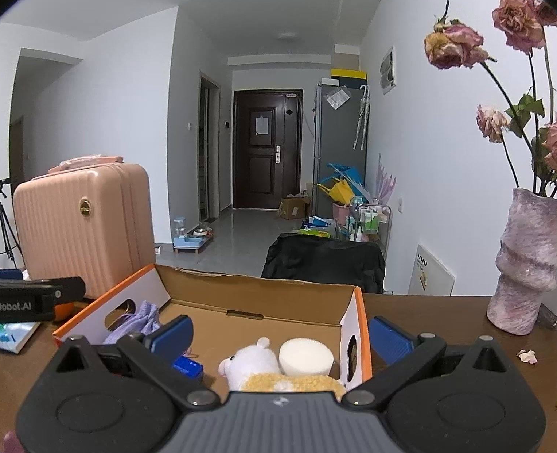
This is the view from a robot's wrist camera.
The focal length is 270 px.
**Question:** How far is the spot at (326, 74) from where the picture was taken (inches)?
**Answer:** Maybe 156.5 in.

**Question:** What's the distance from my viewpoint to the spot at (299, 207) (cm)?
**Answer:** Close to 417.8 cm.

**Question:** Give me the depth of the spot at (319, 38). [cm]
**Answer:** It's roughly 304.0 cm from the lens.

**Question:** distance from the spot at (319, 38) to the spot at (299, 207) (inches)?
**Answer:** It comes to 101.6 in.

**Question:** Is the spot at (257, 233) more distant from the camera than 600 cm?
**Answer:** No

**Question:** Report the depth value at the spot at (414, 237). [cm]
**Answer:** The spot at (414, 237) sits about 136.8 cm away.

